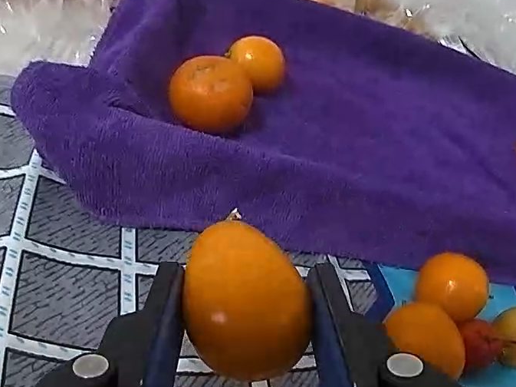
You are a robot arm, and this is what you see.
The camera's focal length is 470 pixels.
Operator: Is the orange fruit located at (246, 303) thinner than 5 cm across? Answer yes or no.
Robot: yes
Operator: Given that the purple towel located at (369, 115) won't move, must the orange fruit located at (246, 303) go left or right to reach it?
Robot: right
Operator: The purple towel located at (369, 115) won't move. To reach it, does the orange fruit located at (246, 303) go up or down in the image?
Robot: up
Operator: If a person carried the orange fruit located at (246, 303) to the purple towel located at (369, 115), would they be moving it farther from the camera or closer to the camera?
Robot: farther
